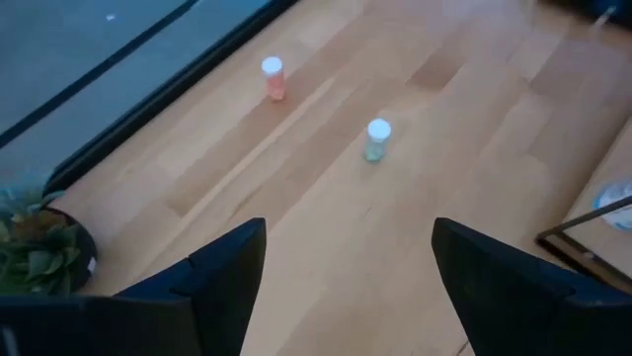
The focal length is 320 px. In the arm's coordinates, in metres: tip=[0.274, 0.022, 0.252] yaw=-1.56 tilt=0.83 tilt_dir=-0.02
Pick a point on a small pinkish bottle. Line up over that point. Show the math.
Small pinkish bottle: pixel (271, 64)
Where the gripper would land: (320, 311)
Gap right in the image ≈ -0.066 m
Gap up in the image ≈ 0.285 m
Image right, in the arm's axes = (cos(yaw), sin(yaw)) = (cos(-1.56), sin(-1.56)) = (0.011, -1.000)
Image up, in the arm's axes = (-sin(yaw), cos(yaw)) = (1.000, 0.011)
Move = gap right × image right + gap up × image up = -0.066 × (0.011, -1.000) + 0.285 × (1.000, 0.011) = (0.284, 0.069) m
Target = tip + move = (0.274, 0.022) + (0.284, 0.069) = (0.558, 0.091) m
Distance to move = √(0.284² + 0.069²) = 0.292 m
Lined up already (within 0.02 m)? 0.292 ≥ 0.02, so no
